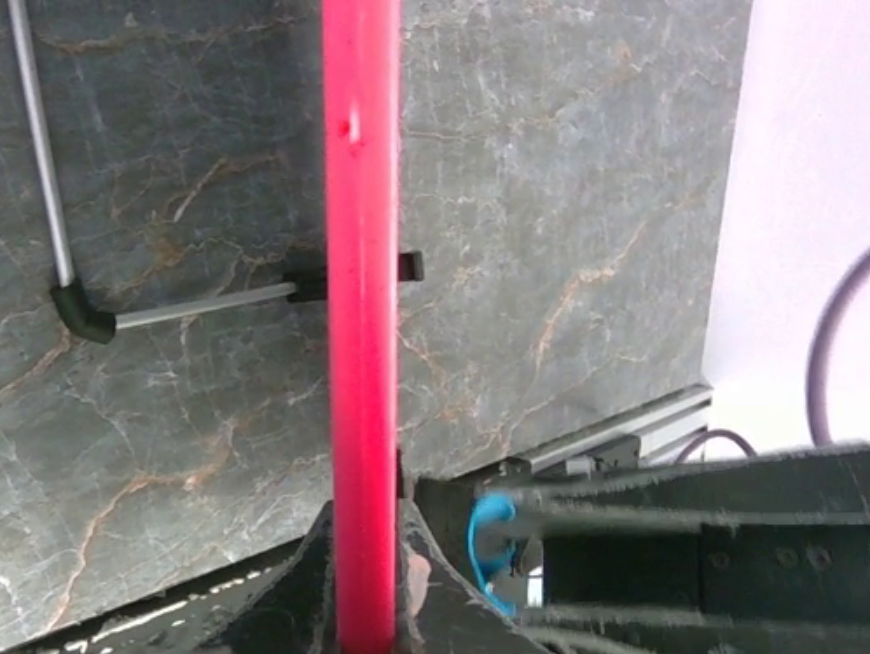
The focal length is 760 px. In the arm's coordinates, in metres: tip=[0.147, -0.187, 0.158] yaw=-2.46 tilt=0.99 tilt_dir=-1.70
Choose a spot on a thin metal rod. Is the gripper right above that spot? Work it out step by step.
Thin metal rod: pixel (55, 210)
Going straight down, the gripper lands at: (23, 397)
Offset right in the image ≈ 0.016 m
Offset up in the image ≈ 0.059 m
Image right, in the arm's axes = (cos(yaw), sin(yaw)) = (cos(-2.46), sin(-2.46)) = (-0.777, -0.630)
Image up, in the arm's axes = (-sin(yaw), cos(yaw)) = (0.630, -0.777)
Move = offset right × image right + offset up × image up = 0.016 × (-0.777, -0.630) + 0.059 × (0.630, -0.777) = (0.025, -0.056) m
Target = tip + move = (0.147, -0.187) + (0.025, -0.056) = (0.172, -0.243) m
Length of the move = √(0.025² + (-0.056)²) = 0.061 m
Lined up (within 0.02 m)? 0.061 ≥ 0.02, so no
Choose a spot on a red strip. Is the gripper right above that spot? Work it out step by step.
Red strip: pixel (374, 252)
Going straight down, the gripper lands at: (23, 397)
Offset right in the image ≈ -0.050 m (measured in the arm's xy plane; from this camera angle, the point appears right of the landing spot)
Offset up in the image ≈ 0.055 m
Image right, in the arm's axes = (cos(yaw), sin(yaw)) = (cos(-2.46), sin(-2.46)) = (-0.777, -0.630)
Image up, in the arm's axes = (-sin(yaw), cos(yaw)) = (0.630, -0.777)
Move = offset right × image right + offset up × image up = -0.050 × (-0.777, -0.630) + 0.055 × (0.630, -0.777) = (0.074, -0.011) m
Target = tip + move = (0.147, -0.187) + (0.074, -0.011) = (0.221, -0.198) m
Length of the move = √(0.074² + (-0.011)²) = 0.075 m
Lined up (within 0.02 m)? 0.075 ≥ 0.02, so no
